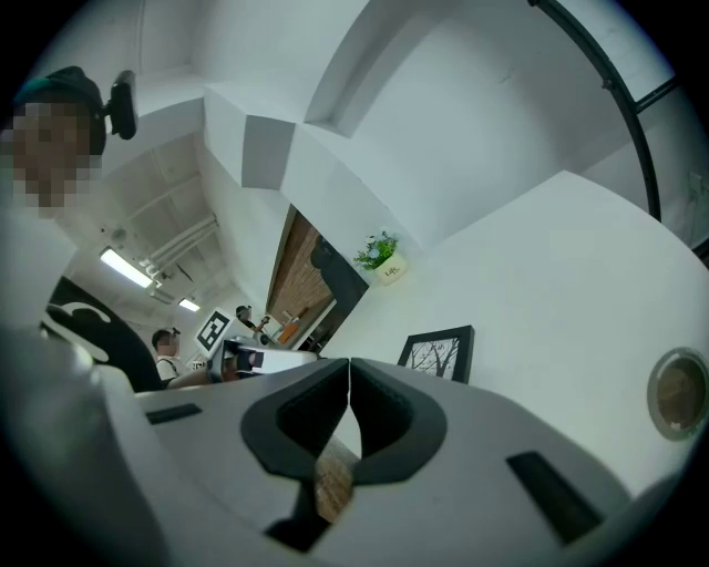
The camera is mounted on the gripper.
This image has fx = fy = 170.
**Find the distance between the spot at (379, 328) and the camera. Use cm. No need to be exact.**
41cm

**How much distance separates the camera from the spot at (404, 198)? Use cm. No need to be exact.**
64cm

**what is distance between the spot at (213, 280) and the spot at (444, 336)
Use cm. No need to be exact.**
523cm

